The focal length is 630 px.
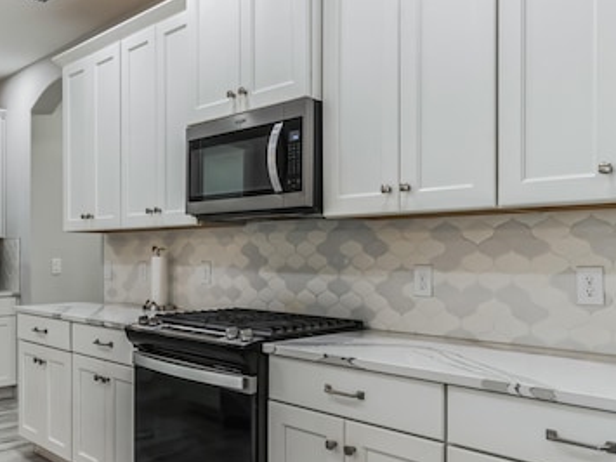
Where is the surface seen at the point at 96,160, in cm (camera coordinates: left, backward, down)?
(122, -354, -41)

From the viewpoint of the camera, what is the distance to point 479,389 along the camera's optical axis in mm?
1748

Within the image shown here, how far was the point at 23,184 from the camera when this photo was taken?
5029 mm

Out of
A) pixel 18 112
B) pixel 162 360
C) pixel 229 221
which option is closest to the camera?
pixel 162 360

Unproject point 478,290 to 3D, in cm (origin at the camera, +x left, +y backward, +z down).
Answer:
(-59, -236, 22)

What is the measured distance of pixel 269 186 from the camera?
98.6 inches

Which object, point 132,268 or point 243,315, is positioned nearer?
point 243,315

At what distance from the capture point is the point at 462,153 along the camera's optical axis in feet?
6.95

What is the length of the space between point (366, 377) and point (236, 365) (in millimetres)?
503

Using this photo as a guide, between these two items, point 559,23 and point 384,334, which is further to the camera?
point 384,334

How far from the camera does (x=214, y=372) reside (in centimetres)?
230

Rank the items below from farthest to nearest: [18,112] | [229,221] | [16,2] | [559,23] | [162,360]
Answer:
1. [18,112]
2. [16,2]
3. [229,221]
4. [162,360]
5. [559,23]

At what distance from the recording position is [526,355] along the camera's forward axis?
210 centimetres

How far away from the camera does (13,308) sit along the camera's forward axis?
4961 millimetres

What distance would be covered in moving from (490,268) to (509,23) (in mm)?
813

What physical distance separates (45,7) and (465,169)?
10.1 ft

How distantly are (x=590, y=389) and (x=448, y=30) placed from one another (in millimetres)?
1176

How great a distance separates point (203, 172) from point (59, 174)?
9.54 feet

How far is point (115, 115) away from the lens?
3422 millimetres

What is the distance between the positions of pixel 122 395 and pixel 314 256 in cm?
112

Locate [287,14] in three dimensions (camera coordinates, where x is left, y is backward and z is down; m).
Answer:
(0.09, -2.51, -0.84)

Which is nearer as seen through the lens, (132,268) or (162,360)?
(162,360)

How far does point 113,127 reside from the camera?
11.3ft
